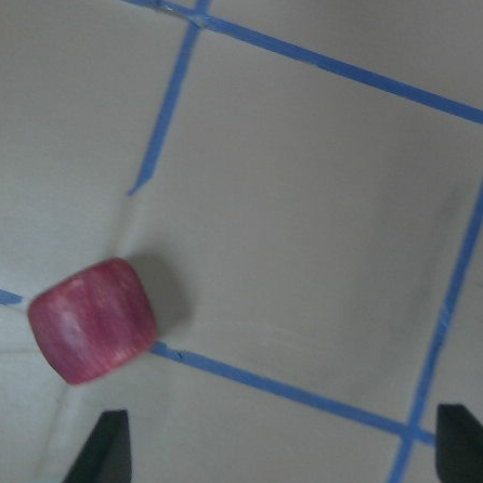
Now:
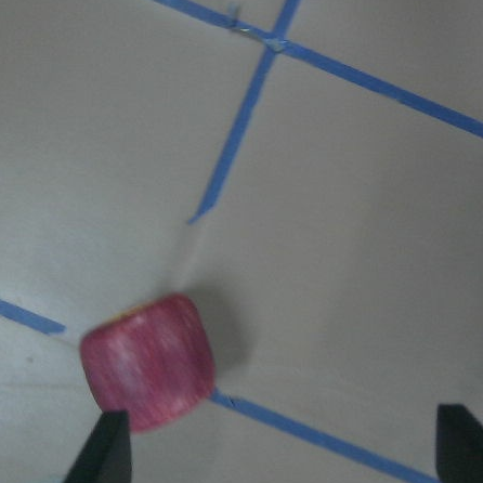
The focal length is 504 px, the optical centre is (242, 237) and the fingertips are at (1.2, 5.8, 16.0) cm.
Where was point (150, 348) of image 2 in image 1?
[86, 307]
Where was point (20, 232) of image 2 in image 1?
out of view
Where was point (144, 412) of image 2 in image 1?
[86, 364]
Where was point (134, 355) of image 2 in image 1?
[73, 315]
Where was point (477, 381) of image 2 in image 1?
[406, 323]
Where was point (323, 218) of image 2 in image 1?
[254, 181]
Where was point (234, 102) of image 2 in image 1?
[163, 77]
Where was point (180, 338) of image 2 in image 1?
[115, 297]
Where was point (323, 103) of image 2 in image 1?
[248, 73]
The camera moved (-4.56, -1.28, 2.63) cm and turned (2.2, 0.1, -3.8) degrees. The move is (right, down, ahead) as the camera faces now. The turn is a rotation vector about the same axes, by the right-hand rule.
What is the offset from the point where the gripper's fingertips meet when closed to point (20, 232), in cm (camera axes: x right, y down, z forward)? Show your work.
Same point in image 1: out of view, so can't triangulate
Depth ~ 33.9 cm
Right of the camera = (x - centre x) * depth / focal length = (20 - 242) * 33.9 / 504 = -14.9 cm
Down from the camera = (y - centre y) * depth / focal length = (232 - 237) * 33.9 / 504 = -0.3 cm
From the fingertips = (right, down, depth) - fingertips = (-14.9, -0.3, 33.9) - (1.2, 5.8, 16.0) = (-16.1, -6.1, 17.9) cm
Between the fingers? no
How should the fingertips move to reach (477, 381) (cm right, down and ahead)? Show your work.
Same point in image 1: (406, 323)
Lens distortion: small
Corrected for the turn = (406, 323) rotated by (-2.2, -0.1, 3.8) degrees = (400, 354)
Parallax in x = 400 - 477 = -77 px
Pixels from centre = 400 - 242 = 158 px
Depth = (focal length * move right - pixels from centre * move ahead) / parallax = (504 * (-4.56) - 158 * 2.63) / (-77) = (-2298.24 - 415.54) / (-77) = -2713.78 / (-77) = 35.2 cm
Right of the camera = (x - centre x) * depth / focal length = (477 - 242) * 35.2 / 504 = 16.4 cm
Down from the camera = (y - centre y) * depth / focal length = (381 - 237) * 35.2 / 504 = 10.1 cm
From the fingertips = (right, down, depth) - fingertips = (16.4, 10.1, 35.2) - (1.2, 5.8, 16.0) = (15.2, 4.3, 19.2) cm
Between the fingers? no
